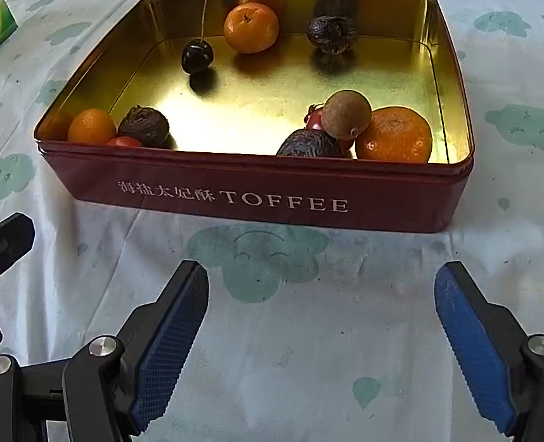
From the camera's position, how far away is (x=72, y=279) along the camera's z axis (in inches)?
7.76

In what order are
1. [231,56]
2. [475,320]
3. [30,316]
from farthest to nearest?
[231,56] → [30,316] → [475,320]

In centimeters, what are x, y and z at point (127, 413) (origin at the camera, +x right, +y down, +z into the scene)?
(-2.9, 3.8, 6.6)

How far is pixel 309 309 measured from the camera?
174mm

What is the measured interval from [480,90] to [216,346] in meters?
0.235

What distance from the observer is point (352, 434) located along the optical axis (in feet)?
0.464

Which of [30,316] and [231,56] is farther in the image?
[231,56]

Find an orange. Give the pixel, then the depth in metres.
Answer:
(250,27), 0.259 metres

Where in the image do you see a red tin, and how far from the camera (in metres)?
(259, 201), 0.186 metres

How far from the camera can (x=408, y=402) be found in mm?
145

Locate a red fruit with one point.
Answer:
(127, 141)

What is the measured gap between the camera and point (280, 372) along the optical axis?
0.161 meters

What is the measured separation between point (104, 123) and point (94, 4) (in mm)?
300

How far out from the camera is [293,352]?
0.165m

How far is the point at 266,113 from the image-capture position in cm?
24.7

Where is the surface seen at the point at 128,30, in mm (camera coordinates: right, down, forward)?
(-118, -144, 268)

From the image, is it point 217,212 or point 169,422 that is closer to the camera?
point 169,422

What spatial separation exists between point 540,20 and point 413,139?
26.8 centimetres

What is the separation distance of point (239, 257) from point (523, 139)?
18.7 centimetres

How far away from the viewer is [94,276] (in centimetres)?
19.8
